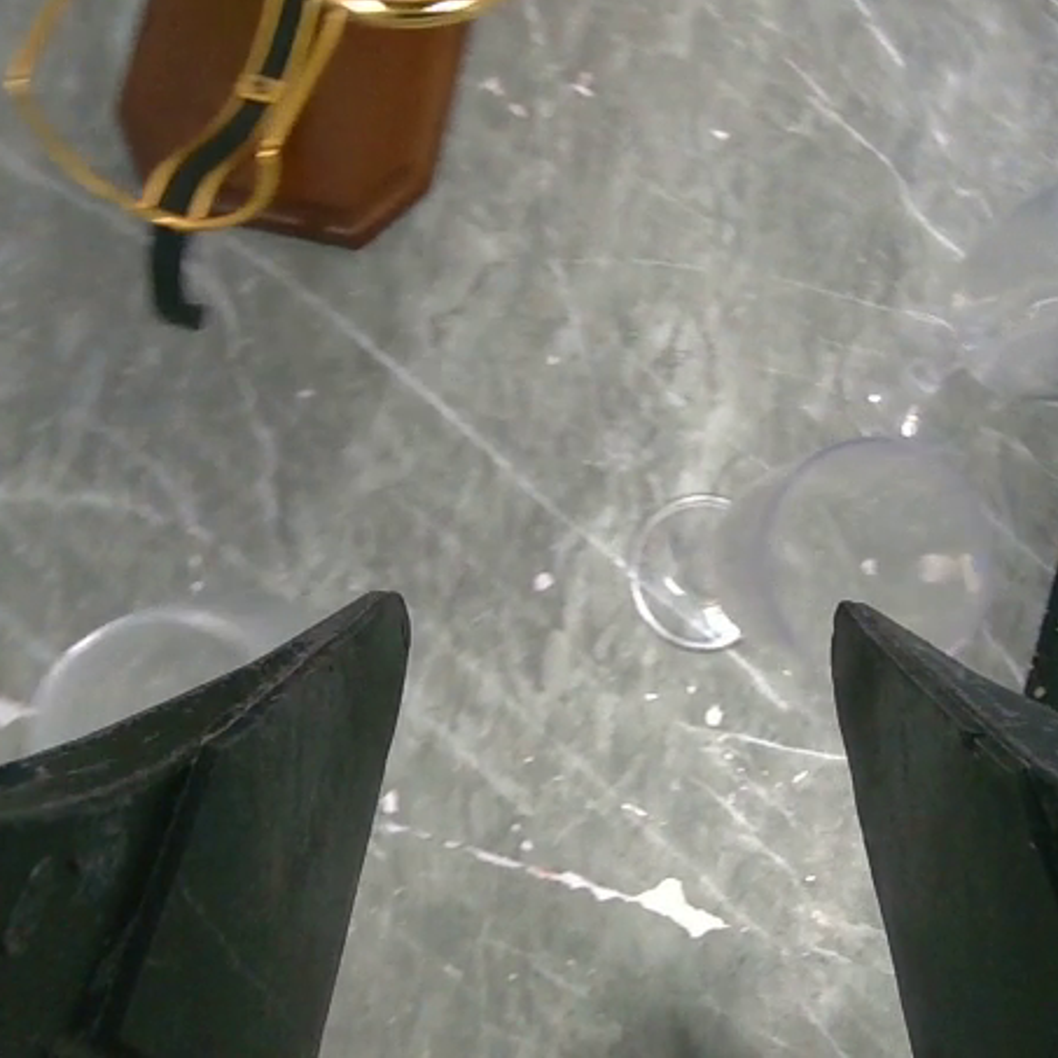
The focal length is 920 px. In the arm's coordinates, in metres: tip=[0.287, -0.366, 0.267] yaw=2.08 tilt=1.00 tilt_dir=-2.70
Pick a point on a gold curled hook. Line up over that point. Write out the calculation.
Gold curled hook: pixel (428, 5)
Spot straight below the gripper: (580, 622)
Offset right in the image ~ -0.033 m
Offset up in the image ~ 0.092 m
Image right, in the arm's axes = (cos(yaw), sin(yaw)) = (cos(2.08), sin(2.08)) = (-0.487, 0.873)
Image up, in the arm's axes = (-sin(yaw), cos(yaw)) = (-0.873, -0.487)
Move = offset right * image right + offset up * image up = -0.033 * (-0.487, 0.873) + 0.092 * (-0.873, -0.487) = (-0.064, -0.074) m
New position = tip + move = (0.287, -0.366) + (-0.064, -0.074) = (0.223, -0.440) m
Distance to move = sqrt((-0.064)**2 + (-0.074)**2) = 0.098 m
Lined up already (within 0.02 m)? 0.098 >= 0.02, so no
